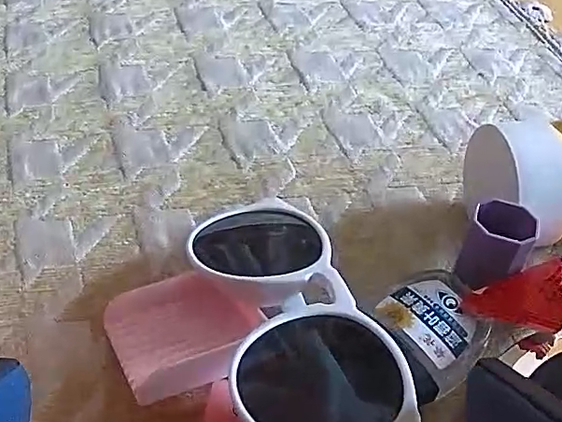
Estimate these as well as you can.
To avoid crossing, the arm entering from the image's left edge should take which object, the small labelled bottle @ (441,341) or the pink soap-like block @ (175,332)? the pink soap-like block
Is the pink soap-like block @ (175,332)'s pixel column index in the image lower than the small labelled bottle @ (441,341)'s? yes
